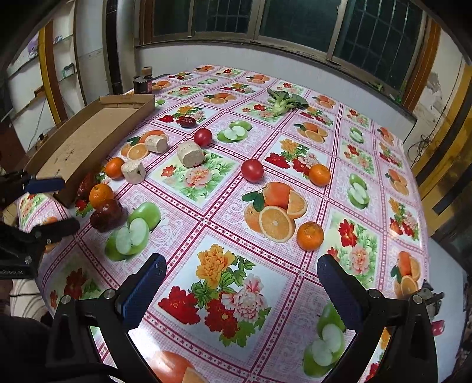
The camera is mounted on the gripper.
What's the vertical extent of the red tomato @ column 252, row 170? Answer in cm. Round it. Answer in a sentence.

As it sits, the red tomato @ column 252, row 170 is 2cm tall.

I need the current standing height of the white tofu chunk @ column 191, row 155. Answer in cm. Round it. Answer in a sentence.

As it sits, the white tofu chunk @ column 191, row 155 is 3cm tall.

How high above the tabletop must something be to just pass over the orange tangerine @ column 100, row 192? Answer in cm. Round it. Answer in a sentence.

Measured up from the tabletop, the highest point of the orange tangerine @ column 100, row 192 is at 3cm.

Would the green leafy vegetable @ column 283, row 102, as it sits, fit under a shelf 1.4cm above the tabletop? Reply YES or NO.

NO

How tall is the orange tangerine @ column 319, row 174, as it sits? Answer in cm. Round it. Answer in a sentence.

As it sits, the orange tangerine @ column 319, row 174 is 2cm tall.

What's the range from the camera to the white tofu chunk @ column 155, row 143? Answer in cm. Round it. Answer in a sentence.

The white tofu chunk @ column 155, row 143 is at a depth of 24cm.

